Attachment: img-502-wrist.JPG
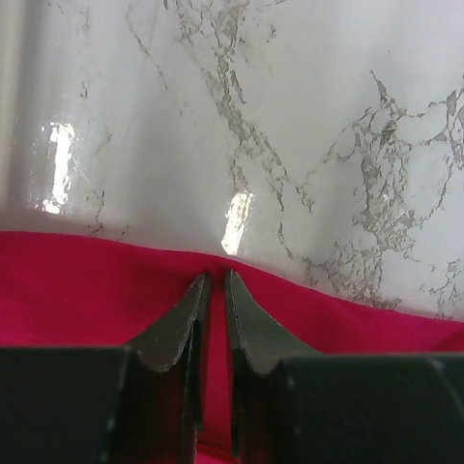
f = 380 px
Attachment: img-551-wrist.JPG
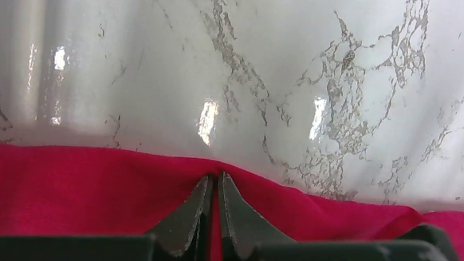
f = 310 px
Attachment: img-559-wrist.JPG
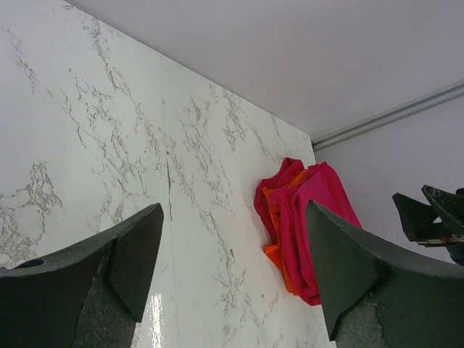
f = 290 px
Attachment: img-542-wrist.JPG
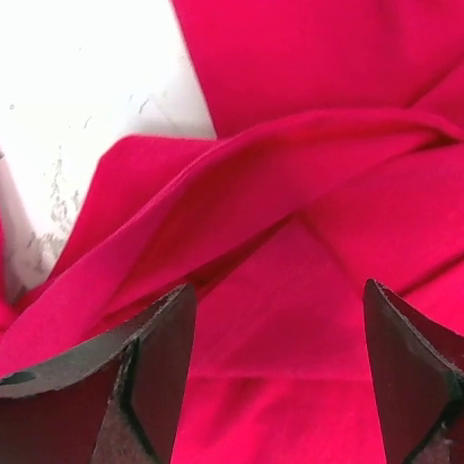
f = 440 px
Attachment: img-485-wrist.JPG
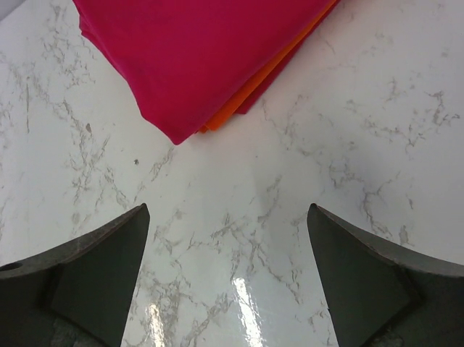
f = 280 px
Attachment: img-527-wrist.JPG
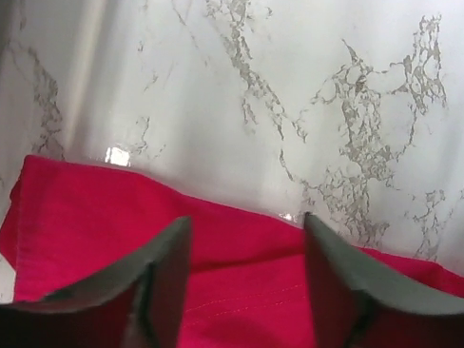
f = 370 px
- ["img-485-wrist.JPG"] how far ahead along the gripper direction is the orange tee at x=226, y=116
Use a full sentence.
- Measured along the approach axis, the fingertips are short of the orange tee at x=226, y=116 by 10.4 centimetres.
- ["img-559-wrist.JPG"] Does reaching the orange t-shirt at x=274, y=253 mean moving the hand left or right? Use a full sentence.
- Measured against the claw, the orange t-shirt at x=274, y=253 lies right.
